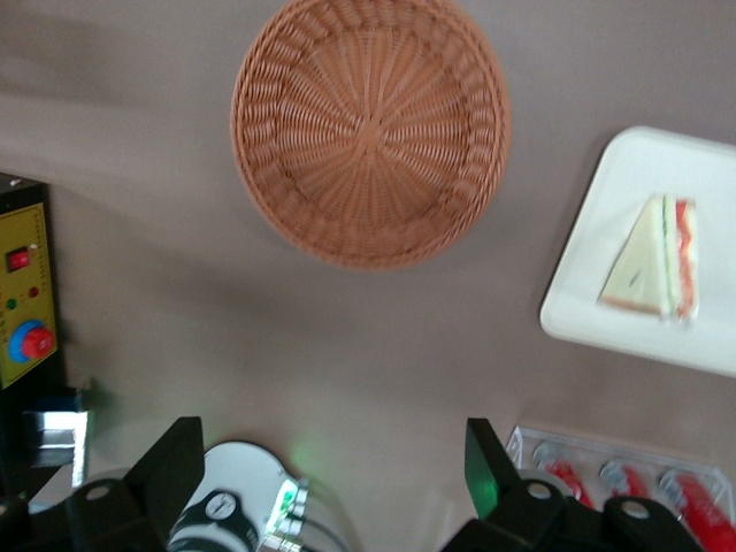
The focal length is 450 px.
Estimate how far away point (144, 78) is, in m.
0.515
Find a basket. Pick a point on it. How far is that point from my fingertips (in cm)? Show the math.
Where the fingertips would meet: pixel (338, 424), depth: about 16.3 cm
Basket: pixel (370, 130), depth: about 50.2 cm
Forward = object depth - fingertip depth = 50.2 - 16.3 = 33.9 cm
Right of the fingertips: about 1.2 cm
Down from the fingertips: about -22.3 cm
Straight-line distance = sqrt(forward^2 + right^2 + down^2) = sqrt(33.9^2 + 1.2^2 + (-22.3)^2) = 40.6 cm
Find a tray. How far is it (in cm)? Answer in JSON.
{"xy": [702, 160], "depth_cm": 49.5}
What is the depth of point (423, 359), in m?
0.632
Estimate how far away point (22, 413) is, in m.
0.632
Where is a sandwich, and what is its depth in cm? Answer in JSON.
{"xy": [656, 259], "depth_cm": 49.6}
